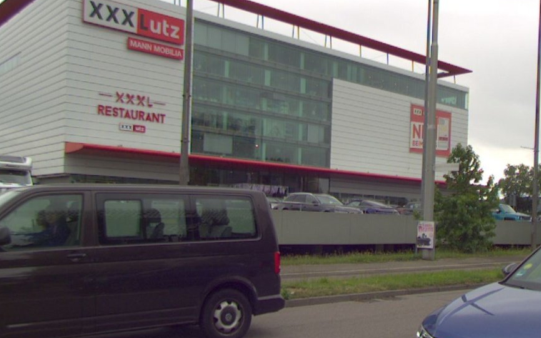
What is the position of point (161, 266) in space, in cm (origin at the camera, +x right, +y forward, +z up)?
(-126, 737, -112)

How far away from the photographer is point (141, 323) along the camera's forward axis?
721cm

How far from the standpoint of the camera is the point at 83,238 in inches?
276

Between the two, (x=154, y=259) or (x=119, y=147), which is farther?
(x=119, y=147)

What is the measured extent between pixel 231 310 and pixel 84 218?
6.88 ft

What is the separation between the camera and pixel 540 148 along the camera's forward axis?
24.9 metres

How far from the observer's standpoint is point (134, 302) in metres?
7.19

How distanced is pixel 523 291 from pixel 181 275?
4.46 m

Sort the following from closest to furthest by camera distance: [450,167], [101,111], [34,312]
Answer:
1. [34,312]
2. [450,167]
3. [101,111]

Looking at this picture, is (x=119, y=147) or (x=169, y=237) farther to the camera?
(x=119, y=147)

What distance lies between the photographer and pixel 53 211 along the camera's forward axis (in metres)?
7.31

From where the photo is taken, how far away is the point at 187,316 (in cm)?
757

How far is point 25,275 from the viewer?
6.66m

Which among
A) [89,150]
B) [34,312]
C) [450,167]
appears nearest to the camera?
[34,312]

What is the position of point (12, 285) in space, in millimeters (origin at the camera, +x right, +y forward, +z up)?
(-2631, 6578, -1158)

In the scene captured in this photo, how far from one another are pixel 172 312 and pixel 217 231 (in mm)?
1313

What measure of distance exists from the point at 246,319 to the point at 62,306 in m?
2.26

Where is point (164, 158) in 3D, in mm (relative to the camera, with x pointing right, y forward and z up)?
(-12255, 74716, 1104)

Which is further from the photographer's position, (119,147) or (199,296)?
(119,147)

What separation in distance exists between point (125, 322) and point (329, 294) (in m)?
5.45

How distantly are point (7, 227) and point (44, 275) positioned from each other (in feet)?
1.96

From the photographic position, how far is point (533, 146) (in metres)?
24.4

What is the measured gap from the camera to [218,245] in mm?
7753
